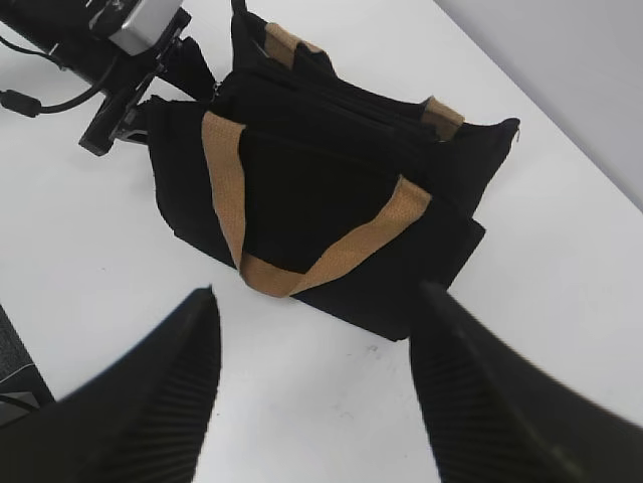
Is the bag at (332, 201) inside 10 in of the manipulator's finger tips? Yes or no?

Yes

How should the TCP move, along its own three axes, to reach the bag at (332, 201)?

Right by 0.5 in, down by 2.0 in and forward by 8.2 in

